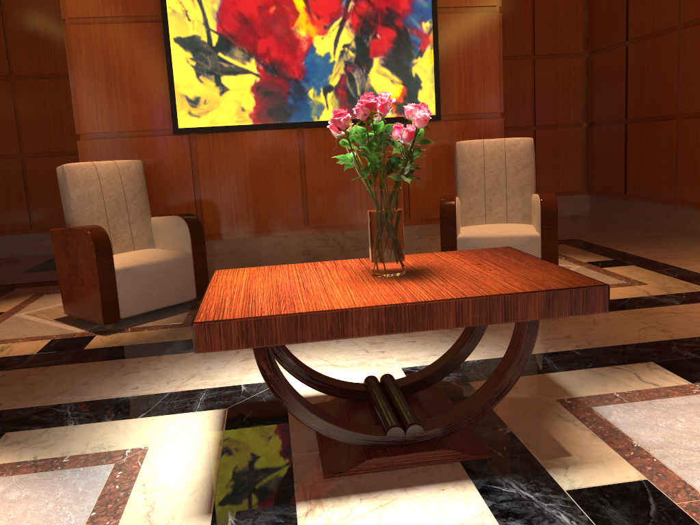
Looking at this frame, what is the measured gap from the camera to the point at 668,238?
541cm

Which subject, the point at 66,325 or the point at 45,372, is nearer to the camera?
the point at 45,372

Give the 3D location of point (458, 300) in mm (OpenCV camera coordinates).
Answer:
(298, 171, 1664)

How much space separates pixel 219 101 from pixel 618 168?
4.47 m

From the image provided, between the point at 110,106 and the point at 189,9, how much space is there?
89 cm

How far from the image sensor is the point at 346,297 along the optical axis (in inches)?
69.0

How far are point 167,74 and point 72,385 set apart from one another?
2.46 meters

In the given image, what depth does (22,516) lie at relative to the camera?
168 cm

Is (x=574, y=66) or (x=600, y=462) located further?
(x=574, y=66)

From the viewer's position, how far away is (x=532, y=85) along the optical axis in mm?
7032

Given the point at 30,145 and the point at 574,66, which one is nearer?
the point at 30,145

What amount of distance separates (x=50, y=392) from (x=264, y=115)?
2516 millimetres

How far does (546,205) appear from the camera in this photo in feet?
12.5

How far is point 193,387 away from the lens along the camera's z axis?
8.38 ft

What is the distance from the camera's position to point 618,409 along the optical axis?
2.12 meters

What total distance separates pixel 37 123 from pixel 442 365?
572 cm

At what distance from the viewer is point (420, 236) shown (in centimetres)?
485

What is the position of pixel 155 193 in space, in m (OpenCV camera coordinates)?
(-1.44, -0.33, 4.49)

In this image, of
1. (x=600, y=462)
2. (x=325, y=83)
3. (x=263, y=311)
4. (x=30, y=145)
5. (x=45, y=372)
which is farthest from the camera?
(x=30, y=145)

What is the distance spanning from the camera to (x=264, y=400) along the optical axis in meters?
2.37

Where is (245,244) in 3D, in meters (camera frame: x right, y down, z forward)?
(-0.81, 0.05, 4.66)

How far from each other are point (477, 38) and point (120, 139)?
2779 mm

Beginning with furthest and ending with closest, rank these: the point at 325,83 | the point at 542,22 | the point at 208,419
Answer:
the point at 542,22 → the point at 325,83 → the point at 208,419
